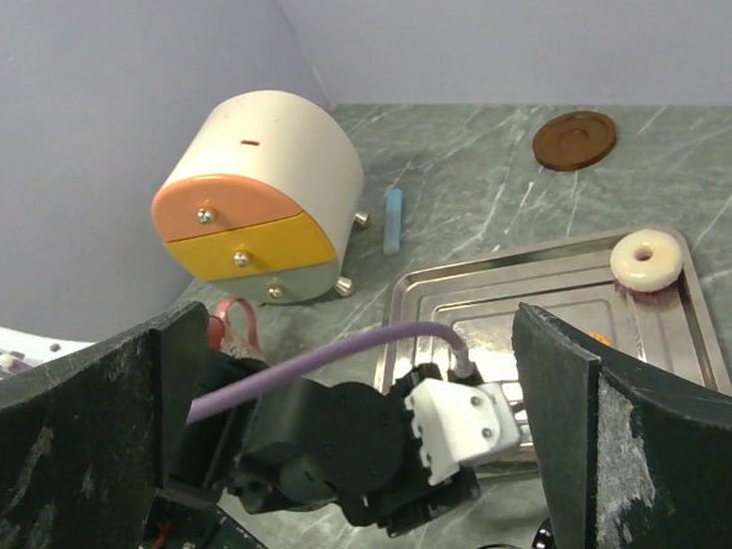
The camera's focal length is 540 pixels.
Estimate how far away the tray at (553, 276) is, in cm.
58.5
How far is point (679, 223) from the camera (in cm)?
59.4
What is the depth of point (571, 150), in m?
0.724
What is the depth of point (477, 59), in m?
0.840
